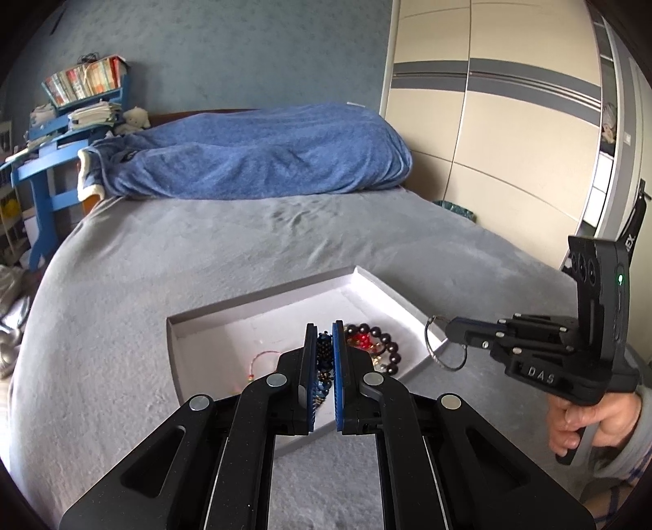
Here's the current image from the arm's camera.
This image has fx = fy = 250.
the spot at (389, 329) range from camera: 0.33 metres
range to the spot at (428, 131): 1.45 metres
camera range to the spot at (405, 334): 0.32 metres
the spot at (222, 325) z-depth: 0.30 metres
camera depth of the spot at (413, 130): 1.57 metres
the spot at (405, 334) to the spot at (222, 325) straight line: 0.24 metres
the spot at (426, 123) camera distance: 1.45 metres
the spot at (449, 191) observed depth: 1.44 metres
